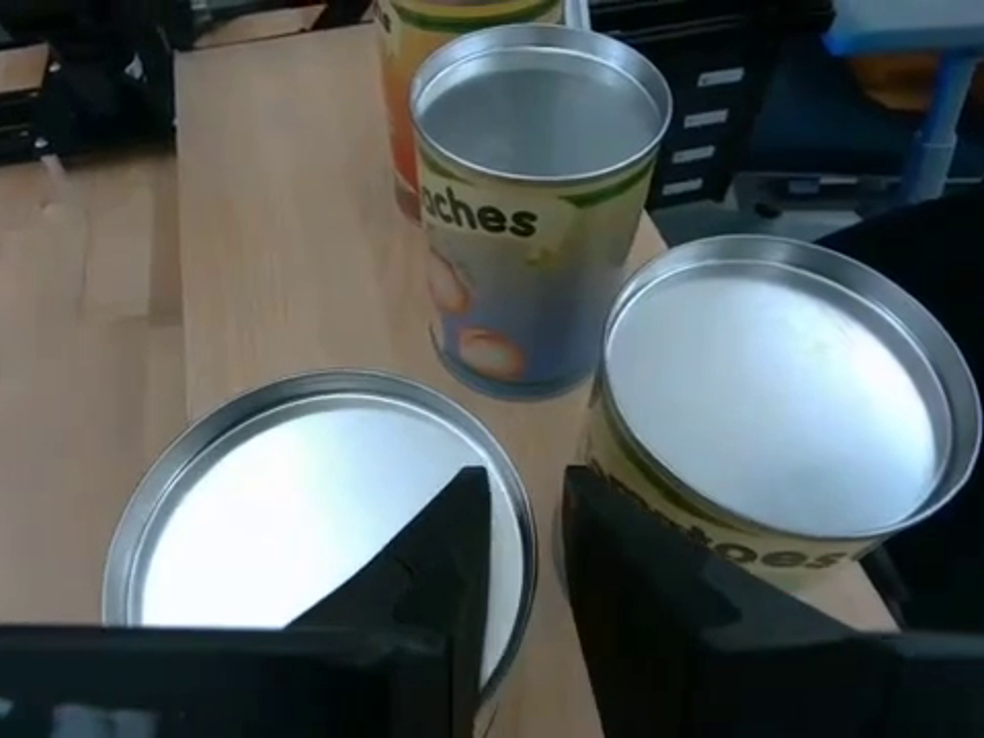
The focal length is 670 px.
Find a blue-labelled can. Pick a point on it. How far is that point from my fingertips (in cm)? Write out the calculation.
Where the fingertips would meet: at (522, 491), depth: about 11.0 cm
Blue-labelled can: at (540, 101), depth: about 18.4 cm
Forward = object depth - fingertip depth = 18.4 - 11.0 = 7.4 cm
Right of the fingertips: about 1.2 cm
Down from the fingertips: about -9.5 cm
Distance = sqrt(forward^2 + right^2 + down^2) = sqrt(7.4^2 + 1.2^2 + (-9.5)^2) = 12.1 cm
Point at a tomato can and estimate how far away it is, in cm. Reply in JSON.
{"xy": [786, 419], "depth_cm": 12.6}
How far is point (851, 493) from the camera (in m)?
0.12
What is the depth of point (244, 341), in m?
0.25
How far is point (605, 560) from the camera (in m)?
0.08
